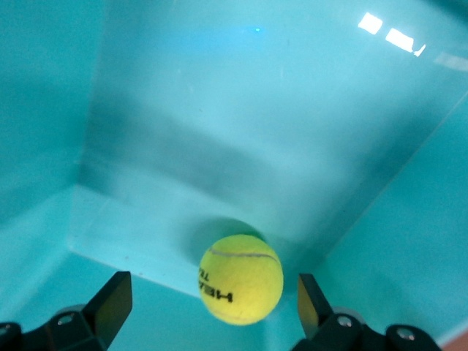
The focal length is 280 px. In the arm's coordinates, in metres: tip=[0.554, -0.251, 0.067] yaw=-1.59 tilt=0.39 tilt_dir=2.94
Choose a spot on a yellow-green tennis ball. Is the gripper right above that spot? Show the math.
Yellow-green tennis ball: pixel (241, 270)
Going straight down, the gripper lands at: (227, 212)
Offset right in the image ≈ 0.013 m
Offset up in the image ≈ -0.014 m
Image right, in the arm's axes = (cos(yaw), sin(yaw)) = (cos(-1.59), sin(-1.59)) = (-0.019, -1.000)
Image up, in the arm's axes = (-sin(yaw), cos(yaw)) = (1.000, -0.019)
Move = offset right × image right + offset up × image up = 0.013 × (-0.019, -1.000) + (-0.014) × (1.000, -0.019) = (-0.014, -0.013) m
Target = tip + move = (0.554, -0.251) + (-0.014, -0.013) = (0.540, -0.264) m
Length of the move = √((-0.014)² + (-0.013)²) = 0.019 m
Lined up (within 0.02 m)? 0.019 < 0.02, so yes
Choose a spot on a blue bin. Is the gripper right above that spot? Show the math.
Blue bin: pixel (168, 127)
Going straight down, the gripper lands at: (227, 212)
Offset right in the image ≈ -0.038 m
Offset up in the image ≈ 0.068 m
Image right, in the arm's axes = (cos(yaw), sin(yaw)) = (cos(-1.59), sin(-1.59)) = (-0.019, -1.000)
Image up, in the arm's axes = (-sin(yaw), cos(yaw)) = (1.000, -0.019)
Move = offset right × image right + offset up × image up = -0.038 × (-0.019, -1.000) + 0.068 × (1.000, -0.019) = (0.069, 0.037) m
Target = tip + move = (0.554, -0.251) + (0.069, 0.037) = (0.623, -0.214) m
Length of the move = √(0.069² + 0.037²) = 0.078 m
Lined up (within 0.02 m)? 0.078 ≥ 0.02, so no
